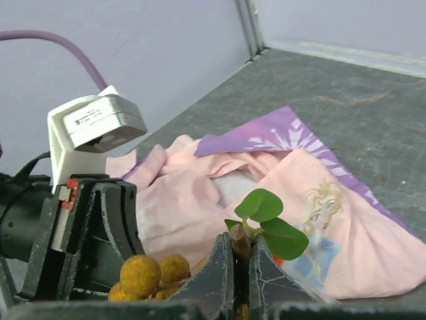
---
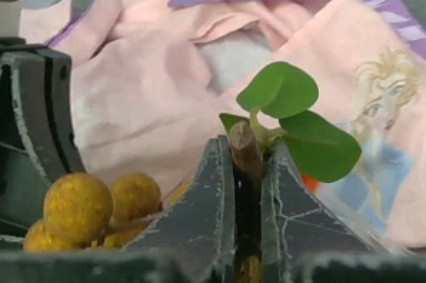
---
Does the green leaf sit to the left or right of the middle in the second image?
Right.
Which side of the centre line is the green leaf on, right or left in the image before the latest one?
Right.
